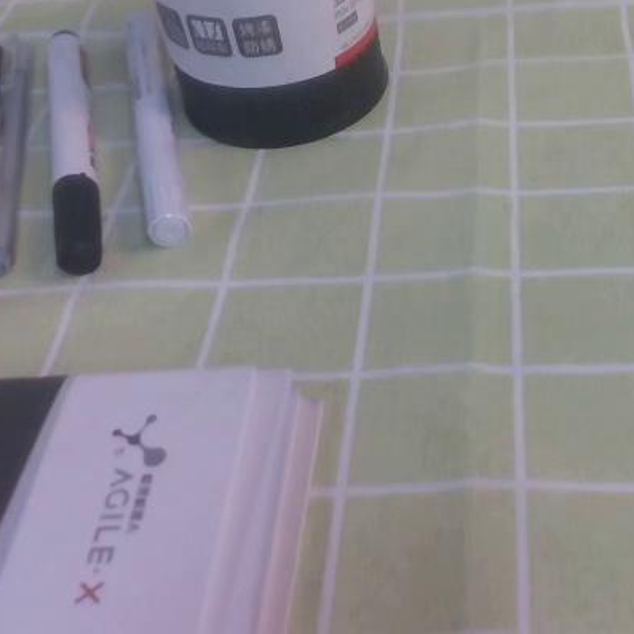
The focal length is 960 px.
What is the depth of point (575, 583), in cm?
22.8
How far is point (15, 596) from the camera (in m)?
0.226
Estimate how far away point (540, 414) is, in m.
0.264
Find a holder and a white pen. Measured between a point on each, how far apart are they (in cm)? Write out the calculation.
Holder: at (257, 5), depth: about 32.6 cm
White pen: at (157, 141), depth: about 35.4 cm
Gap across the image: about 6.0 cm
Depth gap = 35.4 - 32.6 = 2.8 cm
Distance = sqrt(gap across the image^2 + depth gap^2) = sqrt(6.0^2 + 2.8^2) = 6.6 cm
